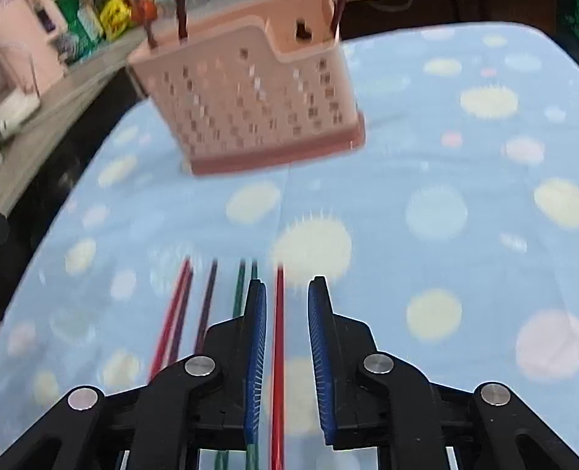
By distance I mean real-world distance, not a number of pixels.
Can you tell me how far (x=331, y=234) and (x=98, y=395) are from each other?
239mm

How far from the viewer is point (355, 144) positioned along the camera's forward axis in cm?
34.6

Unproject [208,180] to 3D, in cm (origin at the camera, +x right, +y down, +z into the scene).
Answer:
(-8.4, -5.6, 38.8)

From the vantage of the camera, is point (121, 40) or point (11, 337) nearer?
point (11, 337)

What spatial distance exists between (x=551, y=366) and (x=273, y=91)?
29.1cm

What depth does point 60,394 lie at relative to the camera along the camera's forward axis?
26.5 cm

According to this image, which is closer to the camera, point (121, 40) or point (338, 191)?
point (338, 191)

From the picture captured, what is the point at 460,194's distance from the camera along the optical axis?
27.4 centimetres

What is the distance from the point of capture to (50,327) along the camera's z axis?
0.319 meters

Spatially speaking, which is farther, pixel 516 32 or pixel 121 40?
pixel 121 40

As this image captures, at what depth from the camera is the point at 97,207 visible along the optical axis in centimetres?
42.3

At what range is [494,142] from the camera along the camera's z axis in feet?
0.968

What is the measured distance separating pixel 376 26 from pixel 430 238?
2.164 ft

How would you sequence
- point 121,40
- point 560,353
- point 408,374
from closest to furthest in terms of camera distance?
point 408,374, point 560,353, point 121,40

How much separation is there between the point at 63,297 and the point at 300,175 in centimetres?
27.1

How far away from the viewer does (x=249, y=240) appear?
12.45 inches

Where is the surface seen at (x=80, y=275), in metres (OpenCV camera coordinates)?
(-0.216, 0.047, 0.353)

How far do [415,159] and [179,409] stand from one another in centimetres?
29.5

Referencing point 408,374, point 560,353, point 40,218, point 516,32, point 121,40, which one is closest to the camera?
point 408,374

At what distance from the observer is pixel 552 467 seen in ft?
0.154

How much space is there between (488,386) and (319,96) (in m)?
0.283

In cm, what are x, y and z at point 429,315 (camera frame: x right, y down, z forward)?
(8.8, 5.2, 22.6)

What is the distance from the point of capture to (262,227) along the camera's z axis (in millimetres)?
319
